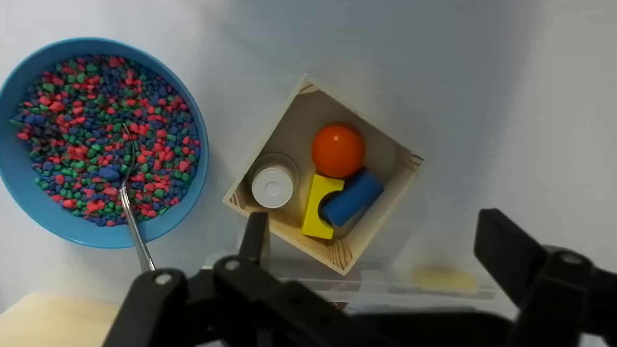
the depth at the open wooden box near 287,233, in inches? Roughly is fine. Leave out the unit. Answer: 15
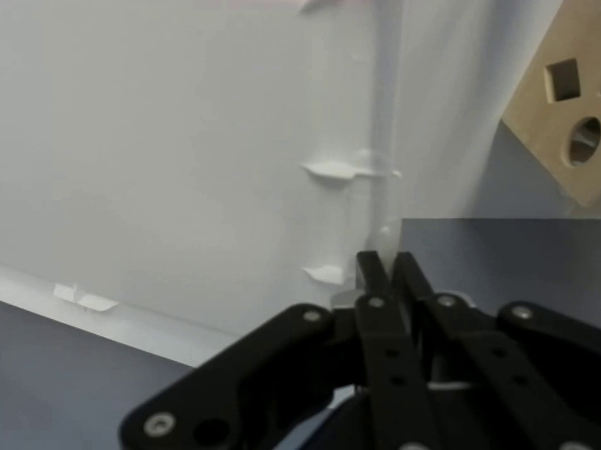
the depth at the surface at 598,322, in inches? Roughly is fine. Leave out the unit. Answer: 20
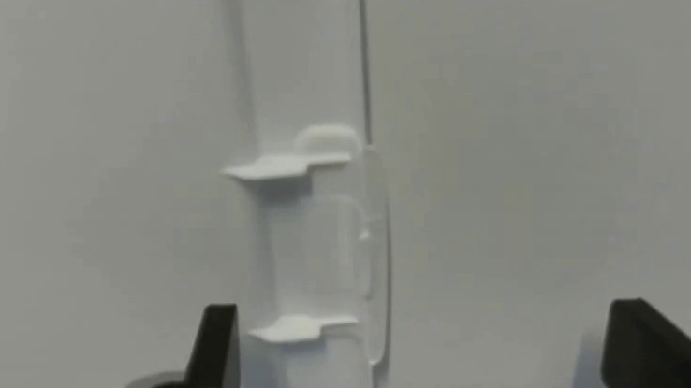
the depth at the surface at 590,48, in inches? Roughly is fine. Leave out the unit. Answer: 6
